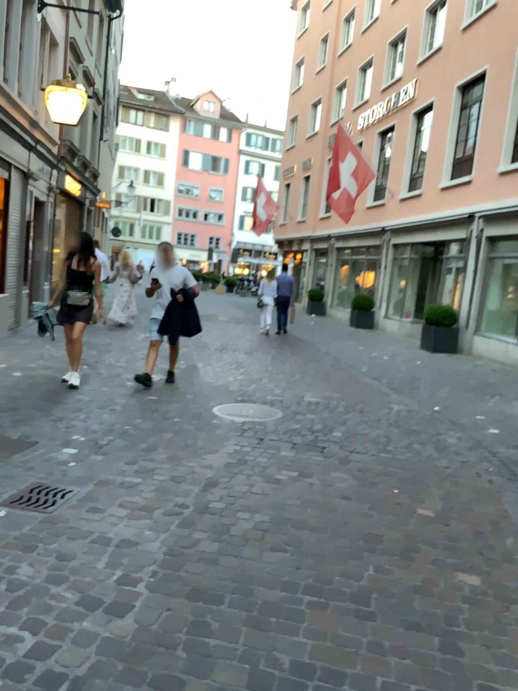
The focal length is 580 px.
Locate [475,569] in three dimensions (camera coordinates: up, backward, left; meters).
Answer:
(-1.16, -2.90, -1.09)

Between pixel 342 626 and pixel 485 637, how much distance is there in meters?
0.59

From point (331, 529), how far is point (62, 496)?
1525 millimetres

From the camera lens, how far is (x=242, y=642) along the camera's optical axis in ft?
6.95

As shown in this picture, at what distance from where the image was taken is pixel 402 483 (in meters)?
4.05

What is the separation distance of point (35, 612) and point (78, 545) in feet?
1.80

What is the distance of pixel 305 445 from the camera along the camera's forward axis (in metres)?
4.86

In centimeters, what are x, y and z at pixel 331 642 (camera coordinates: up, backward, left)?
(-114, -217, -28)

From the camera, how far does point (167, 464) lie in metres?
3.99

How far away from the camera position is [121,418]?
499 centimetres

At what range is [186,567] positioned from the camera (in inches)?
103

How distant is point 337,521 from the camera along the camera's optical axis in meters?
3.29

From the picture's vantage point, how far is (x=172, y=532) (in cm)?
294

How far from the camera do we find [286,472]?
407 cm

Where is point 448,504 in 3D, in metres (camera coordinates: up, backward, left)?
(-1.08, -3.73, -1.22)

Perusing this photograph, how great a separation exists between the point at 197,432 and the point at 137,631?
279cm
